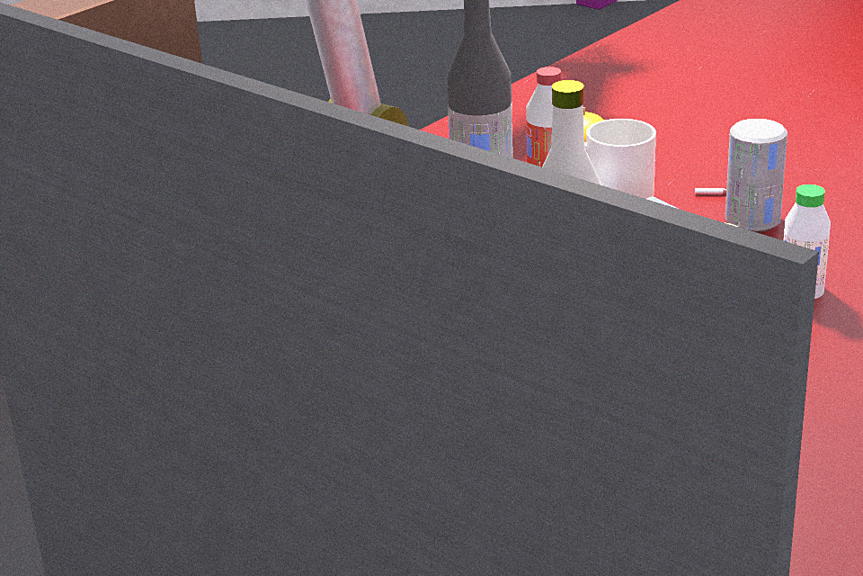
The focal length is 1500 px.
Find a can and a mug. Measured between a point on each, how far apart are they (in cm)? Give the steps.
Can: pixel (755, 175), depth ~ 174.5 cm
Mug: pixel (623, 155), depth ~ 180.7 cm
Difference across the image ~ 14.9 cm
Depth difference = 180.7 - 174.5 = 6.2 cm
Straight-line distance = sqrt(difference across the image**2 + depth difference**2) = sqrt(14.9**2 + 6.2**2) = 16.1 cm
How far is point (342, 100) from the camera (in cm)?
179.0
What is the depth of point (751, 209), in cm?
176.7
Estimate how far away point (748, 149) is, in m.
1.73
